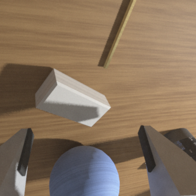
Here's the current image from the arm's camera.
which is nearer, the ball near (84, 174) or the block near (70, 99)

The block

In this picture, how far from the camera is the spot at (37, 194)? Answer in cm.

22.2 cm

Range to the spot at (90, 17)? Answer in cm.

9.5 cm

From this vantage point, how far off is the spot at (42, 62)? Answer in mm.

104 mm

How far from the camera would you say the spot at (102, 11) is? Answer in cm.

9.5 cm

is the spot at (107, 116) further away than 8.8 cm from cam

Yes

